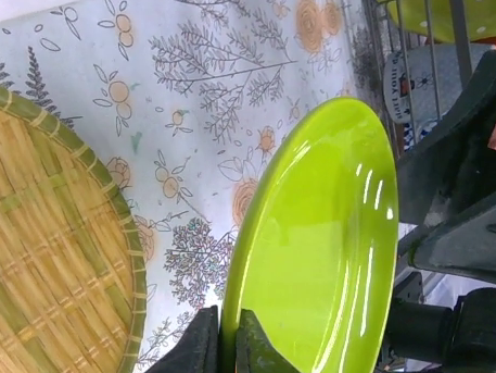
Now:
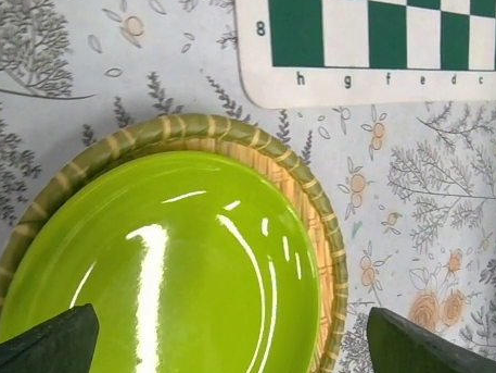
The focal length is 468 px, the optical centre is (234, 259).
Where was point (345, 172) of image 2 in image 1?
[97, 83]
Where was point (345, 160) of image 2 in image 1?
[92, 69]
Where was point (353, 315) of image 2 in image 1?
[167, 233]
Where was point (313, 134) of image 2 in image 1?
[34, 50]
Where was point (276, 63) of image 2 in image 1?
out of view
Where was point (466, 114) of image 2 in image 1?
out of view
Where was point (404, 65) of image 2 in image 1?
out of view
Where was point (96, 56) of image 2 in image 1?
out of view
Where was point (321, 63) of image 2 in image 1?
out of view
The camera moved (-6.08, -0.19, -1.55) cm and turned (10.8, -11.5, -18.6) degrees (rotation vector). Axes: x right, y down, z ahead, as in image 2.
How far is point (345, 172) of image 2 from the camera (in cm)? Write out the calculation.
Same point in image 1: (97, 83)
Lens distortion: small
Corrected for the turn = (97, 83) rotated by (-10.8, 11.5, 18.6) degrees = (242, 163)
Shift in x = 242 − 345 = -103 px
Pixels from centre = 242 − 234 = 8 px
Depth = (focal length × move right − pixels from centre × move ahead) / shift = (468 × (-6.08) − 8 × (-1.55)) / (-103) = (-2845.44 − (-12.4)) / (-103) = -2833.04 / (-103) = 27.5 cm
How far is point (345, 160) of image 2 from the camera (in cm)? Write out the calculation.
Same point in image 1: (92, 69)
Lens distortion: small
Corrected for the turn = (92, 69) rotated by (-10.8, 11.5, 18.6) degrees = (242, 151)
Shift in x = 242 − 345 = -103 px
Pixels from centre = 242 − 234 = 8 px
Depth = (focal length × move right − pixels from centre × move ahead) / shift = (468 × (-6.08) − 8 × (-1.55)) / (-103) = (-2845.44 − (-12.4)) / (-103) = -2833.04 / (-103) = 27.5 cm
